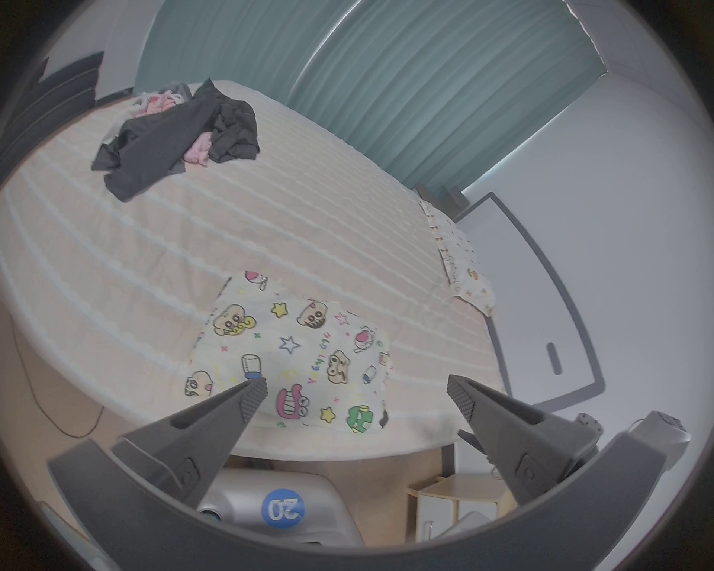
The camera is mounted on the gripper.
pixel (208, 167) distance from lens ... 35 cm.
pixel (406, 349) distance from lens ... 45 cm.
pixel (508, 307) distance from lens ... 89 cm.
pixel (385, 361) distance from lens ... 36 cm.
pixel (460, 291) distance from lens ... 77 cm.
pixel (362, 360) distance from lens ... 32 cm.
